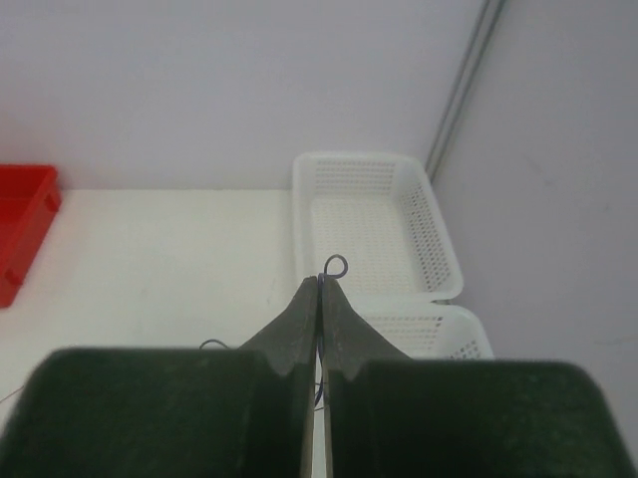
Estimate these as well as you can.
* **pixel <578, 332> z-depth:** 44.9 centimetres
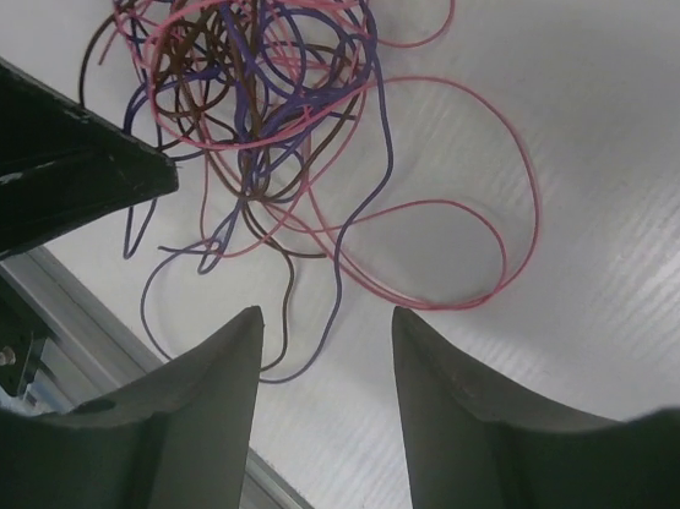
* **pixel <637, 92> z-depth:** 15.6 centimetres
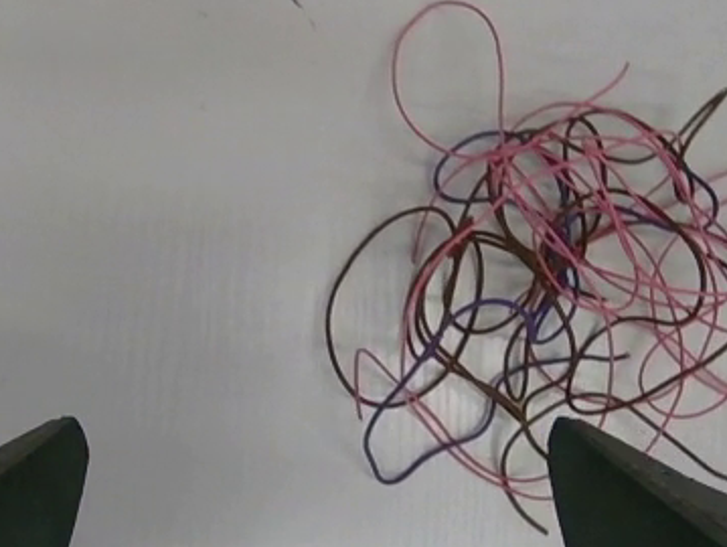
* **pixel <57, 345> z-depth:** 27.1 centimetres
